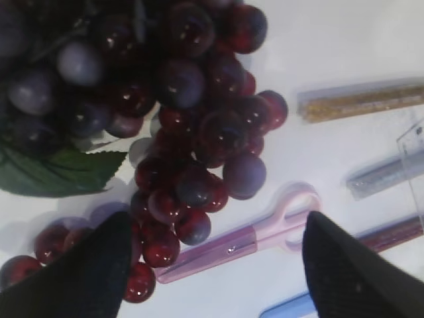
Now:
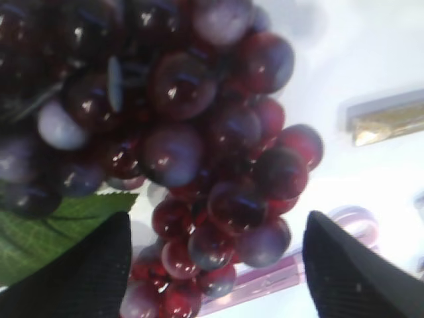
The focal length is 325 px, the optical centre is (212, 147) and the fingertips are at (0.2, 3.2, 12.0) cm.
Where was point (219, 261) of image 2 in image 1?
[203, 198]
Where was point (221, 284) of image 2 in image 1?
[198, 230]
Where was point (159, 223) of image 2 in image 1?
[142, 178]
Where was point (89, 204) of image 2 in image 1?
[81, 160]
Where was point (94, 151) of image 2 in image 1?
[104, 91]
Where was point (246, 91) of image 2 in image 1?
[230, 51]
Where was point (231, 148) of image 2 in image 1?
[224, 89]
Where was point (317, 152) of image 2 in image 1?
[282, 112]
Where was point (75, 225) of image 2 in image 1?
[71, 174]
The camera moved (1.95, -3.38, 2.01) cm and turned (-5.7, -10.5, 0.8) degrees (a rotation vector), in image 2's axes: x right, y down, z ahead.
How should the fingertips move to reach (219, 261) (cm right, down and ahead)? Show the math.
Match in image 1: (203, 198)
Lens distortion: small
Without the rotation = (203, 198) rotated by (5.7, 10.5, -0.8) degrees = (263, 165)
Disparity in y = 165 - 261 = -96 px
Pixels from centre = 165 - 147 = 18 px
Depth = (focal length × move down - pixels from centre × move ahead) / disparity = (325 × (-3.38) - 18 × 2.01) / (-96) = (-1098.5 - 36.18) / (-96) = -1134.68 / (-96) = 11.8 cm
Right of the camera = (x - centre x) × depth / focal length = (219 - 212) × 11.8 / 325 = 0.3 cm
Down from the camera = (y - centre y) × depth / focal length = (261 - 147) × 11.8 / 325 = 4.1 cm
Offset = (right, down, depth) - fingertips = (0.3, 4.1, 11.8) - (0.2, 3.2, 12.0) = (0.1, 0.9, -0.2) cm
Between the fingers? yes
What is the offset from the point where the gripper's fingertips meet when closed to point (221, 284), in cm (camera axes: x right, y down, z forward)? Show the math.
Match in image 1: (198, 230)
Lens distortion: small
Without the rotation = (198, 230) rotated by (5.7, 10.5, -0.8) degrees = (259, 197)
Disparity in y = 197 - 284 = -87 px
Pixels from centre = 197 - 147 = 50 px
Depth = (focal length × move down - pixels from centre × move ahead) / disparity = (325 × (-3.38) - 50 × 2.01) / (-87) = (-1098.5 - 100.5) / (-87) = -1199 / (-87) = 13.8 cm
Right of the camera = (x - centre x) × depth / focal length = (221 - 212) × 13.8 / 325 = 0.4 cm
Down from the camera = (y - centre y) × depth / focal length = (284 - 147) × 13.8 / 325 = 5.8 cm
Offset = (right, down, depth) - fingertips = (0.4, 5.8, 13.8) - (0.2, 3.2, 12.0) = (0.2, 2.6, 1.8) cm
Between the fingers? no
